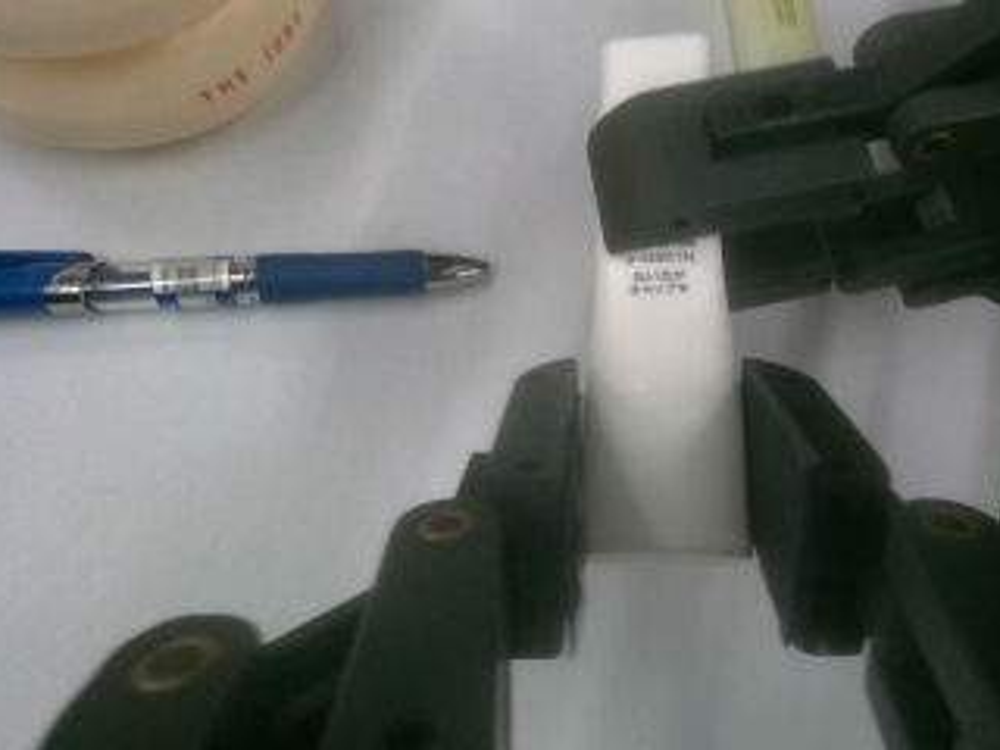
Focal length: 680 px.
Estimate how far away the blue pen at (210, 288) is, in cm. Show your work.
Physical size ~ 1.3 cm
Endpoints: (210, 257), (210, 310)
Size in the image = 310 - 257 = 53 px
Distance = focal length * physical size / size in the image = 680 * 1.3 / 53 = 16.7 cm
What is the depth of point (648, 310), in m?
0.093
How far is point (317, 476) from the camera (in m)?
0.160
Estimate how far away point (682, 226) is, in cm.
9.0
